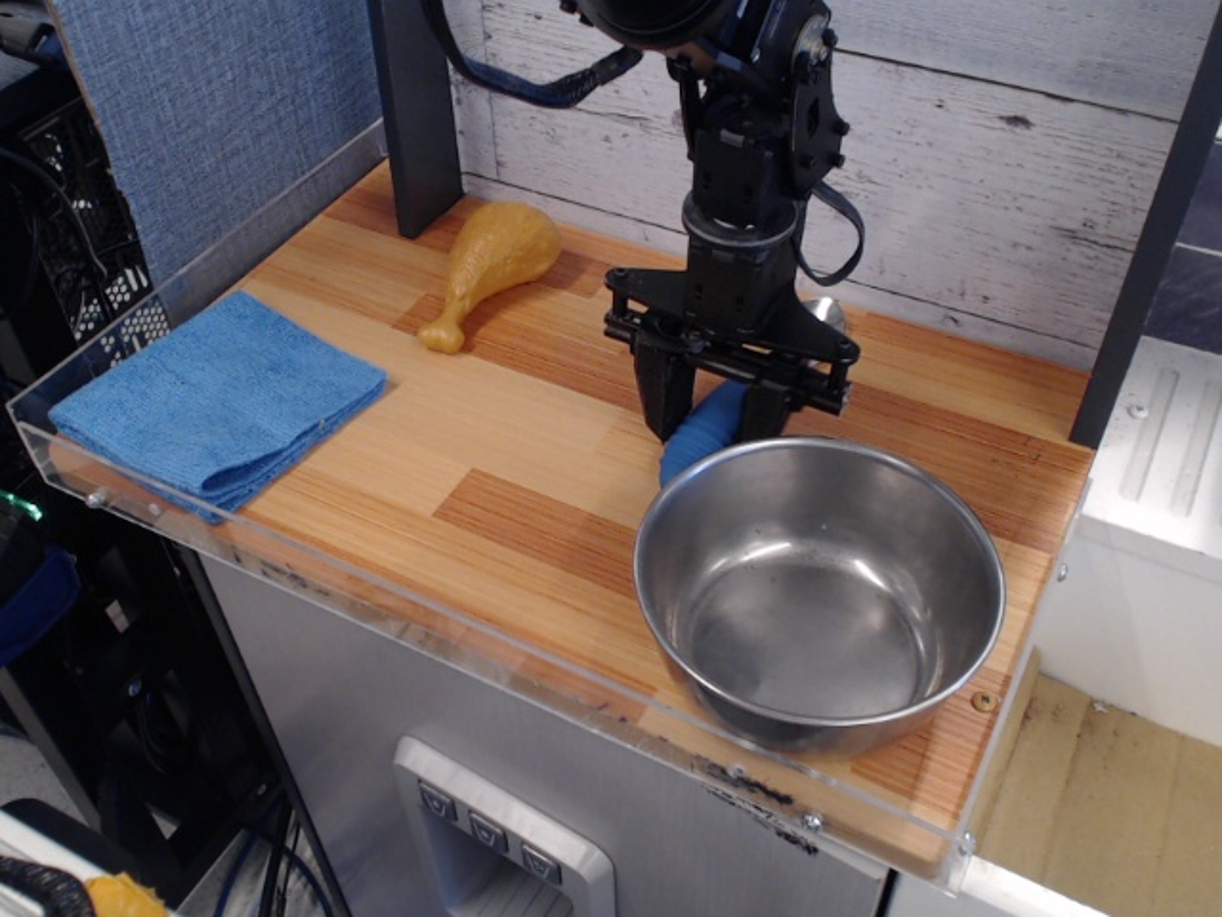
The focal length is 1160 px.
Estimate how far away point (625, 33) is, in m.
0.294
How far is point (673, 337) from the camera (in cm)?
45.6
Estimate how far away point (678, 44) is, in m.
0.288
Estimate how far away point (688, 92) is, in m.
0.378
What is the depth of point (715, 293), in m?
0.421
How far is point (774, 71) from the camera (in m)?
0.335
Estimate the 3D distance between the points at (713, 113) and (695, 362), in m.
0.105
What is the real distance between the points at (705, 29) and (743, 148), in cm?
9.2
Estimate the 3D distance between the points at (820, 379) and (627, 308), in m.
0.082
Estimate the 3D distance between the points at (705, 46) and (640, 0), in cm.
2.9
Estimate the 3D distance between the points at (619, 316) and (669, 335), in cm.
2.3
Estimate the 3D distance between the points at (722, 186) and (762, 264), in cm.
3.2
